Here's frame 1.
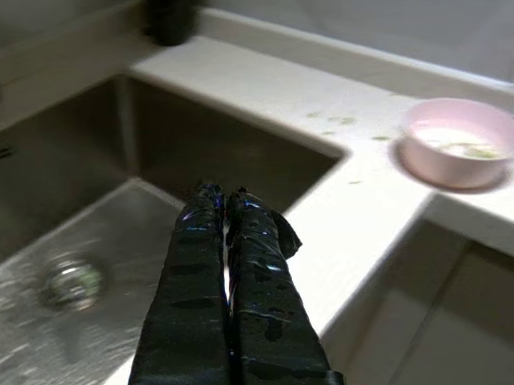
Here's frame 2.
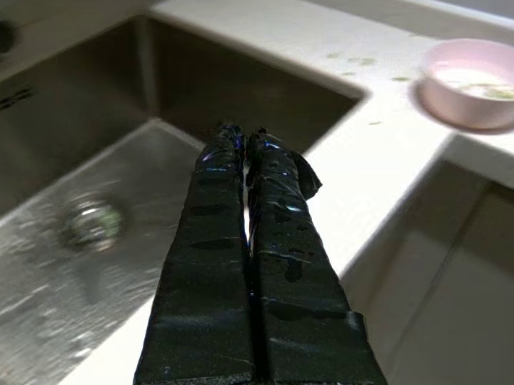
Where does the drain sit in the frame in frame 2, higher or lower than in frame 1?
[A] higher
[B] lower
A
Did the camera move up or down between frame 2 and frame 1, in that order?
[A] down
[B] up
B
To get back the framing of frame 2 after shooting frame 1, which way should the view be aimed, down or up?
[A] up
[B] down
B
